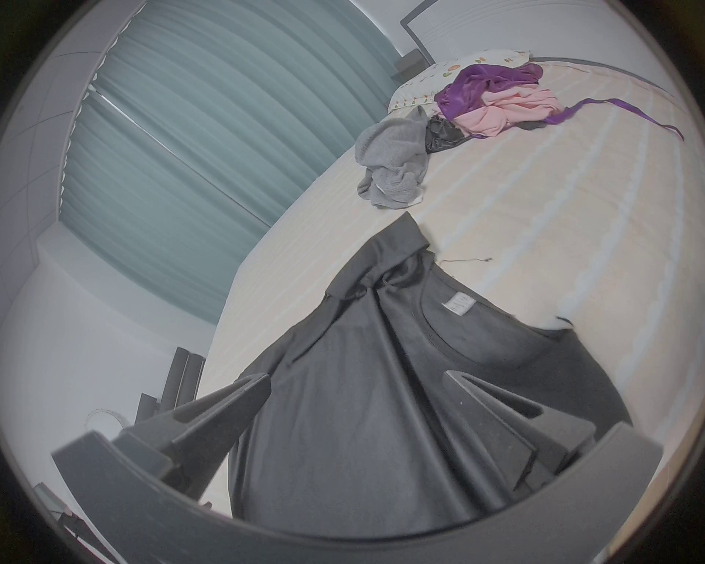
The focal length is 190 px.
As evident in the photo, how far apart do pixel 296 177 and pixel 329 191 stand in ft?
2.764

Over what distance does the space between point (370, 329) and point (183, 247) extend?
2.047 m

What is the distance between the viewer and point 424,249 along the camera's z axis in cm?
21.0

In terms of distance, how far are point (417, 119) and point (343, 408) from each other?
0.582 m

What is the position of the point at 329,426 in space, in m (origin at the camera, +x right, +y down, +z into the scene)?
(-0.027, 0.173, 0.196)

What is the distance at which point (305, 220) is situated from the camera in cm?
70.2

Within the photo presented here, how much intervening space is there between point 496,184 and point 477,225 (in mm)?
84

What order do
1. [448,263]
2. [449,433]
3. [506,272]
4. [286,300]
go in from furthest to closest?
[286,300], [448,263], [506,272], [449,433]

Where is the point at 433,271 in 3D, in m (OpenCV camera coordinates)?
(0.098, -0.013, 0.219)

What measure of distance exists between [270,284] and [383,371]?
511 mm

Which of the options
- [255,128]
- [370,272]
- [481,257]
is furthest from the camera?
[255,128]

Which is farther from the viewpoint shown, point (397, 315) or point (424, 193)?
point (424, 193)

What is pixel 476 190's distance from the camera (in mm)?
233

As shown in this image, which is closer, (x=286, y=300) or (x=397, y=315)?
(x=397, y=315)

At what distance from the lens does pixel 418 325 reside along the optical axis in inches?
7.73

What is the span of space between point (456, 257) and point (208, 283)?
224.9 centimetres

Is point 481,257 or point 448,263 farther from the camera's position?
point 448,263

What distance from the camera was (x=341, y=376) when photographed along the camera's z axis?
227 mm

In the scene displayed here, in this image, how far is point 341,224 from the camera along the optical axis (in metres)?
0.458

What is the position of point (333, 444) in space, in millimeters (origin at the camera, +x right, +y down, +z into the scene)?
(-21, 187, 178)

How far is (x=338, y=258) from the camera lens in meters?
0.382

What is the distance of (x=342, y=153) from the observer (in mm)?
1268

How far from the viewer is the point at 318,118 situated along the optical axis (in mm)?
1069
